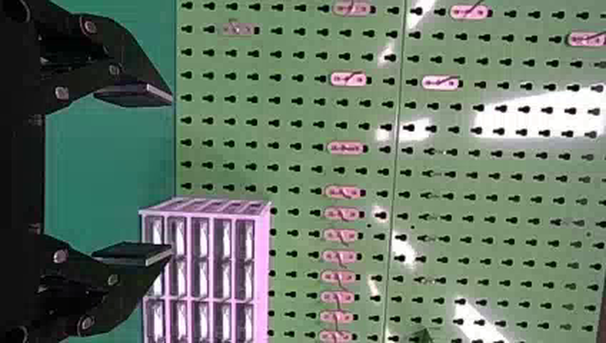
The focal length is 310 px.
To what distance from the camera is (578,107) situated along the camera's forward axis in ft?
2.184

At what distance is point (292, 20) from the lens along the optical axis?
2.187 ft

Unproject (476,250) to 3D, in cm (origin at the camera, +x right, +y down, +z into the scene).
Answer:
(40.0, 17.7, 70.3)

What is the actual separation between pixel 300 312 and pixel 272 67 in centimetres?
56.7

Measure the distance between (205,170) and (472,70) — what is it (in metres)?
0.630

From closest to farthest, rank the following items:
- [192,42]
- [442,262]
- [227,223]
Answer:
[227,223], [192,42], [442,262]

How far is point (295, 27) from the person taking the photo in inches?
26.26

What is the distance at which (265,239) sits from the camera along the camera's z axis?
0.661m

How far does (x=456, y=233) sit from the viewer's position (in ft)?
2.299

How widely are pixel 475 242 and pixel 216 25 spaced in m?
0.757

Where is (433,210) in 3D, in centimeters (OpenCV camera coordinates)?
(29.8, 8.4, 69.7)

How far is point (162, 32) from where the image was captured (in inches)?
25.71

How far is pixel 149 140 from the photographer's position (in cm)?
67.7

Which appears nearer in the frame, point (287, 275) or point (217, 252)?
point (217, 252)

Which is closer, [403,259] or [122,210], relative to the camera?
[122,210]

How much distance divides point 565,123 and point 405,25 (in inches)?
16.25

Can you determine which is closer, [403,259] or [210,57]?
[210,57]

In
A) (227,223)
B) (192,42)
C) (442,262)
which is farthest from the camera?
(442,262)

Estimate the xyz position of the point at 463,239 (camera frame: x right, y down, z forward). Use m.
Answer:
(0.385, 0.157, 0.731)

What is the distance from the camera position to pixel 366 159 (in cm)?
69.0

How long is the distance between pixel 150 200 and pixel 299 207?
336 millimetres

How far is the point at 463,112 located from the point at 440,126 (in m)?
0.058

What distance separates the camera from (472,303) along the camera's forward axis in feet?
2.348
